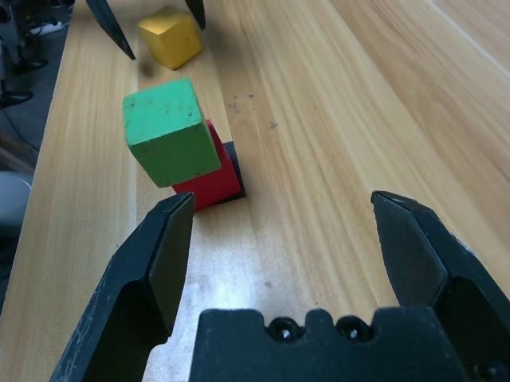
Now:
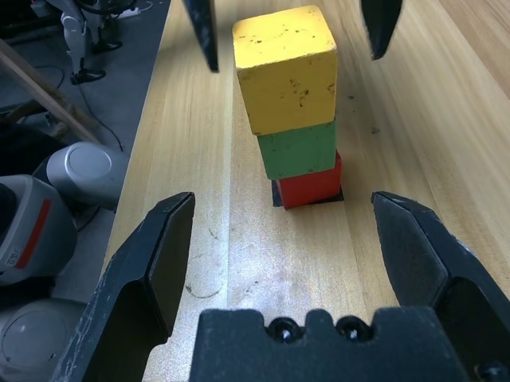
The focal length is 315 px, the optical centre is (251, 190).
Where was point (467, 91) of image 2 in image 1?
[353, 79]
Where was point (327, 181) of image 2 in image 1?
[224, 180]
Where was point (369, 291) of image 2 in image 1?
[271, 281]
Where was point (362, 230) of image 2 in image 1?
[264, 223]
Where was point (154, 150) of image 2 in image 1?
[58, 172]
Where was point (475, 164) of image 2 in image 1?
[361, 146]
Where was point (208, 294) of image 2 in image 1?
hidden
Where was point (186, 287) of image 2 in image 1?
hidden
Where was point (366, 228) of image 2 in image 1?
[268, 221]
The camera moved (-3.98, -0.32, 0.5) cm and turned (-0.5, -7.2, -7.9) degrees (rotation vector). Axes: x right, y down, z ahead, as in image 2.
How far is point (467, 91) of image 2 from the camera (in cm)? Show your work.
Same point in image 1: (353, 79)
Lens distortion: small
Corrected for the turn = (353, 79) rotated by (0.5, 7.2, 7.9) degrees = (415, 89)
Disparity in x = 415 - 467 = -52 px
Pixels from centre = 415 - 251 = 164 px
Depth = (focal length * move right - pixels from centre * move ahead) / disparity = (315 * (-3.98) - 164 * 0.5) / (-52) = (-1253.7 - 82) / (-52) = -1335.7 / (-52) = 25.7 cm
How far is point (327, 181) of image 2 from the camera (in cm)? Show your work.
Same point in image 1: (224, 180)
Lens distortion: small
Corrected for the turn = (224, 180) rotated by (0.5, 7.2, 7.9) degrees = (265, 176)
Disparity in x = 265 - 327 = -62 px
Pixels from centre = 265 - 251 = 14 px
Depth = (focal length * move right - pixels from centre * move ahead) / disparity = (315 * (-3.98) - 14 * 0.5) / (-62) = (-1253.7 - 7) / (-62) = -1260.7 / (-62) = 20.3 cm
